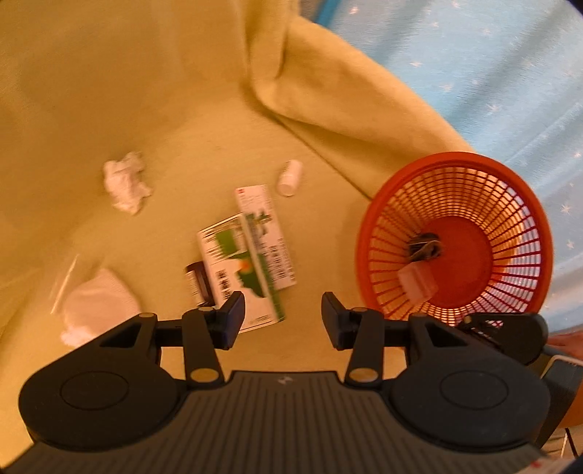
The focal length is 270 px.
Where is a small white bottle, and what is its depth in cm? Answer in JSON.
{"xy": [290, 173], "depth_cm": 34.7}
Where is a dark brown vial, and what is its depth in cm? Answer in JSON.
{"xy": [199, 284], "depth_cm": 26.4}
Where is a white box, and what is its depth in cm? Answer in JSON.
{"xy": [264, 237], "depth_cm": 30.0}
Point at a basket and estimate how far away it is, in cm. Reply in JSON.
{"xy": [452, 157], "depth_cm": 23.1}
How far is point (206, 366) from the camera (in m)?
0.07
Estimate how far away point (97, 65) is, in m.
0.13
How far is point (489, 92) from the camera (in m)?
0.31
